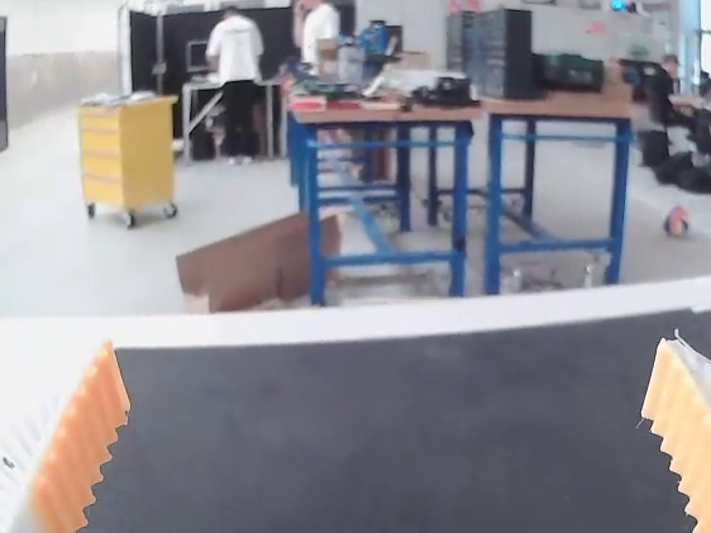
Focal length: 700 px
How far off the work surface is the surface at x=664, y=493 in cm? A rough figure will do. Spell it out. Zero centimetres
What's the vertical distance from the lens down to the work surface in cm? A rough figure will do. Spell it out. Forty-one centimetres
